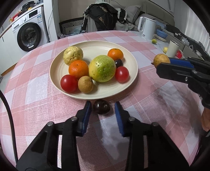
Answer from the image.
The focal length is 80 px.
- distance camera to point (106,16) (cm): 87.6
- distance camera to the checked tabletop at (39,92) (cm): 16.7
- distance camera to the dark plum at (101,106) (cm): 13.1
- distance camera to point (128,106) (cm): 15.9
- distance camera to point (43,113) (cm): 13.5
- distance camera to point (113,21) (cm): 98.9
- distance the checked tabletop at (39,92) to the dark plum at (101,106) (cm): 17.4
- point (43,59) depth value (cm): 26.2
